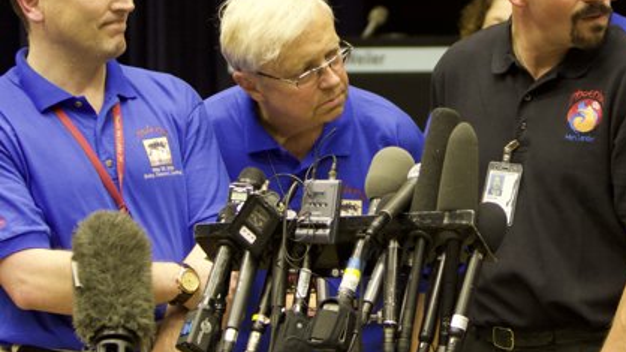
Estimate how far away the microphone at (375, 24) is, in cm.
1058.5
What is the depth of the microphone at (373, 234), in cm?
446.6
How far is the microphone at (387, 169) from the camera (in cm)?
470.9
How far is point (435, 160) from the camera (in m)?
4.623
